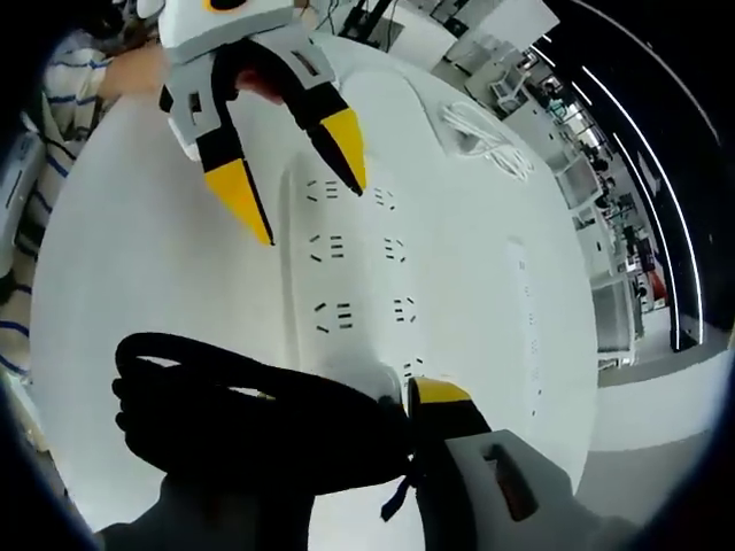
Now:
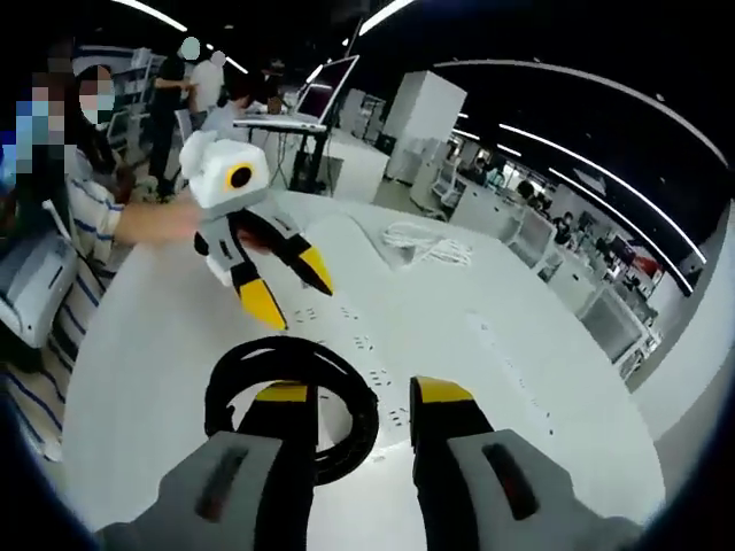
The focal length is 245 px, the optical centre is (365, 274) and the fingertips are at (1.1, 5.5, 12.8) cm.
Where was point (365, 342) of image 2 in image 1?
[397, 249]
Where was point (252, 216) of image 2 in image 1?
[259, 50]
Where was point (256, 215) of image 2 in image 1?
[266, 48]
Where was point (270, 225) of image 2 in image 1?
[286, 65]
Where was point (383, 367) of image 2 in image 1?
[410, 295]
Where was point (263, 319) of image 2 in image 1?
[246, 222]
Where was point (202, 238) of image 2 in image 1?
[168, 91]
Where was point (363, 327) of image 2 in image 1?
[398, 225]
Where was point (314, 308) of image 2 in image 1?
[337, 182]
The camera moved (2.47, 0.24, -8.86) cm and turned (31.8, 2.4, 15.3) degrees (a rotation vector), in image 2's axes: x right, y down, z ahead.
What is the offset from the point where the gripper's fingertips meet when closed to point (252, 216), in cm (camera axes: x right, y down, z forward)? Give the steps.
Match in image 1: (259, 50)
Lens distortion: too large to triangulate
Depth ≈ 22.6 cm
Right of the camera ≈ -11.6 cm
Down from the camera ≈ -6.0 cm
From the fingertips = (right, down, depth) - fingertips = (-11.6, -6.0, 22.6) - (1.1, 5.5, 12.8) = (-12.7, -11.5, 9.8) cm
Would closing now pinch that exact spot? no
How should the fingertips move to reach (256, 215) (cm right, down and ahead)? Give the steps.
Match in image 1: (266, 48)
Lens distortion: too large to triangulate
Depth ≈ 22.9 cm
Right of the camera ≈ -11.2 cm
Down from the camera ≈ -6.2 cm
From the fingertips = (right, down, depth) - fingertips = (-11.2, -6.2, 22.9) - (1.1, 5.5, 12.8) = (-12.3, -11.7, 10.1) cm
Would closing now pinch that exact spot? no
